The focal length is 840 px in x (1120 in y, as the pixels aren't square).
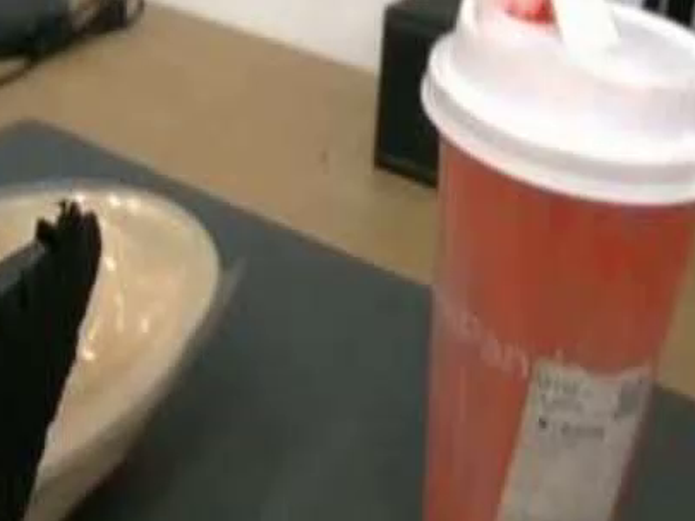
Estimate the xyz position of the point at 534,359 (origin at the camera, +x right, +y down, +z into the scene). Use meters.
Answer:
(0.052, 0.021, 0.230)

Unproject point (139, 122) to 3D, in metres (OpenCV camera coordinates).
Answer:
(-0.164, -0.082, 0.666)

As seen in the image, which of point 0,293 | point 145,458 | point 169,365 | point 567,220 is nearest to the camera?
point 0,293

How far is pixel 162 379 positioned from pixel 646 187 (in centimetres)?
19.1

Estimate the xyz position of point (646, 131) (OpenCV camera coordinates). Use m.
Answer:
(0.075, -0.024, 0.206)

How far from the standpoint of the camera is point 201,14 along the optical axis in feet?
2.86

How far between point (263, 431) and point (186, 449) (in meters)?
0.04

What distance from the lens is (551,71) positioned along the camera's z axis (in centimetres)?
21.5

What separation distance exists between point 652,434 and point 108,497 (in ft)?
0.89

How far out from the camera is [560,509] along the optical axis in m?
0.25

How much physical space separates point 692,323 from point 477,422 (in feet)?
1.04

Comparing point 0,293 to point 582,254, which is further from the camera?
point 582,254

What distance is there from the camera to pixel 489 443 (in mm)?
247

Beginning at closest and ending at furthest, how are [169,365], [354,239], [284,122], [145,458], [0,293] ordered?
1. [0,293]
2. [169,365]
3. [145,458]
4. [354,239]
5. [284,122]

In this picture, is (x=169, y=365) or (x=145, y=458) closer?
(x=169, y=365)

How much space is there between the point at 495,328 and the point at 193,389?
0.23m

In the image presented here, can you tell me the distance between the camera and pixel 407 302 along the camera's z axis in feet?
1.66

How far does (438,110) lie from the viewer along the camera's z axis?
0.758 ft

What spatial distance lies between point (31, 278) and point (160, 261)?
298mm

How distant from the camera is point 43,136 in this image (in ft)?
2.06

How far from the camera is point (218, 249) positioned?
532 mm

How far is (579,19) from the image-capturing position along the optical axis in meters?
0.23

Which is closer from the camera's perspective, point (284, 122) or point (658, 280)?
point (658, 280)
